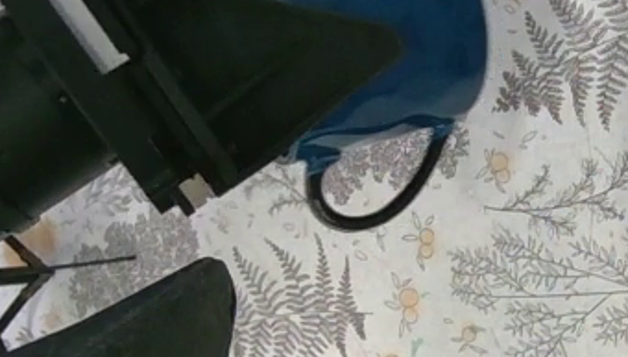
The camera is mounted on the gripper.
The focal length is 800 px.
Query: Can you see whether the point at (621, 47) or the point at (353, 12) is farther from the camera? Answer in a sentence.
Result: Comparing the point at (621, 47) with the point at (353, 12), the object at greater depth is the point at (621, 47).
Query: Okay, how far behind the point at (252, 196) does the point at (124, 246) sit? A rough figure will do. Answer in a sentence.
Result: Along the optical axis, the point at (124, 246) is offset behind the point at (252, 196) by 0.09 m.
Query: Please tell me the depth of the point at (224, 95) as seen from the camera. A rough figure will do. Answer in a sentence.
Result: In camera coordinates, the point at (224, 95) has a depth of 0.27 m.
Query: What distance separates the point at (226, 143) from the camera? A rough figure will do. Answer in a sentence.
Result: The camera is separated from the point at (226, 143) by 0.27 m.
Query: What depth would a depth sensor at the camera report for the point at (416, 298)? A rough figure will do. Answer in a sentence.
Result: The camera's distance to the point at (416, 298) comes out to 0.45 m.
